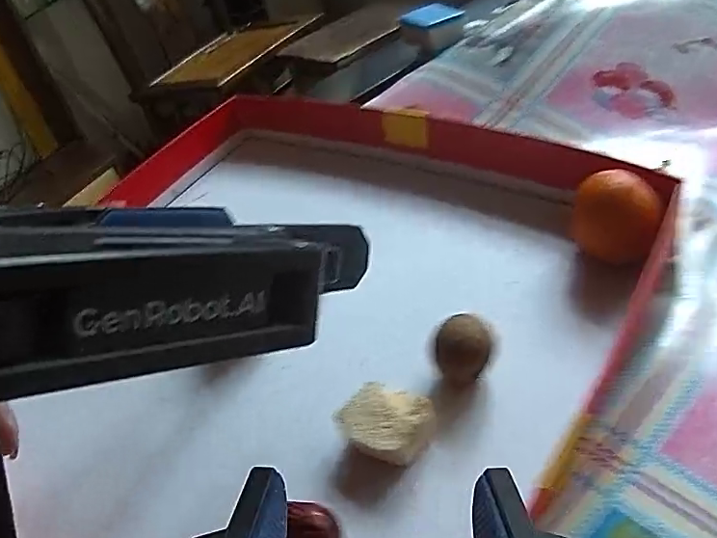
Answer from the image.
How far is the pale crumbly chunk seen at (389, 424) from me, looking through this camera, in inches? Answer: 6.9 inches
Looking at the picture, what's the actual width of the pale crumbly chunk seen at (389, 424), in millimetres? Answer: 28 millimetres
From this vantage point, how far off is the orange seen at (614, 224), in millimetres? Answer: 197 millimetres
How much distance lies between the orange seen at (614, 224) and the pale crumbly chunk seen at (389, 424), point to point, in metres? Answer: 0.107 metres
